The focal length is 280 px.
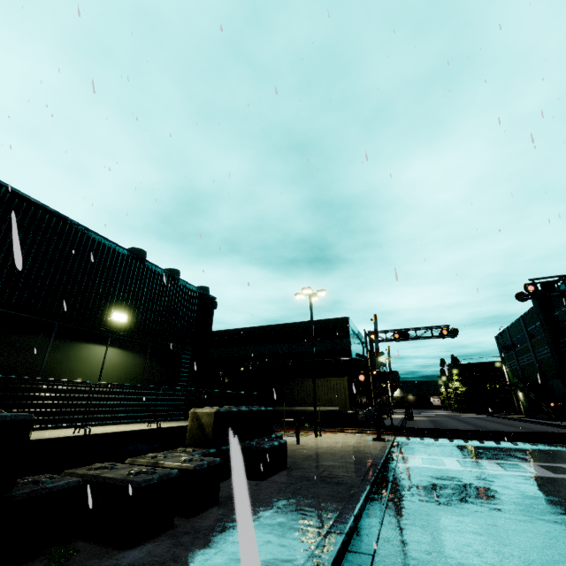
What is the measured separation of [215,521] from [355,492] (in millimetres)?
3457

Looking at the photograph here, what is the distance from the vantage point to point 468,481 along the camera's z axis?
29.2 ft

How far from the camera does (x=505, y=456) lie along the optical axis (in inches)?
516

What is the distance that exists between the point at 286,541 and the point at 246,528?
568 centimetres

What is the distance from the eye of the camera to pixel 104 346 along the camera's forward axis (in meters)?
8.23

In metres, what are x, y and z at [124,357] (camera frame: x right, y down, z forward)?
(-4.91, 2.31, 8.75)

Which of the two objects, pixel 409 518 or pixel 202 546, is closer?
pixel 202 546

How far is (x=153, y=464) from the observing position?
6.00 metres

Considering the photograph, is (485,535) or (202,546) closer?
(202,546)

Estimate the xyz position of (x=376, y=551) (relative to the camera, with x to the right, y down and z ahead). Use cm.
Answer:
(154, 444, 468)

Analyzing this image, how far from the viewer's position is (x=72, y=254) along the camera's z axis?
764cm

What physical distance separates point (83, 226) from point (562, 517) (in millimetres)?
13363

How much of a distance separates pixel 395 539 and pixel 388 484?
3628 millimetres

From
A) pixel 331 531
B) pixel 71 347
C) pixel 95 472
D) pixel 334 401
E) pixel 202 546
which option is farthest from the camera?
pixel 334 401

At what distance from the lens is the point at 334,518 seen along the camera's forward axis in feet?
17.3

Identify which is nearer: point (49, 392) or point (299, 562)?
point (299, 562)

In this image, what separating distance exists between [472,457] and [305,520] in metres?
11.8

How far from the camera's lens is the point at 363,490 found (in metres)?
6.95

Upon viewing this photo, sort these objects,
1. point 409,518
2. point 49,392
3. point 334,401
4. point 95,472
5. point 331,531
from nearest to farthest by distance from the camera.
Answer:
point 331,531 < point 95,472 < point 409,518 < point 49,392 < point 334,401

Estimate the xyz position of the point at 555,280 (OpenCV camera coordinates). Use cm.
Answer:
(1612, -13, 1672)

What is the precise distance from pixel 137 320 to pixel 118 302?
2.96ft

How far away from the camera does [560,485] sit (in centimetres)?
855

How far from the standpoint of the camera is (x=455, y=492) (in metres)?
7.84
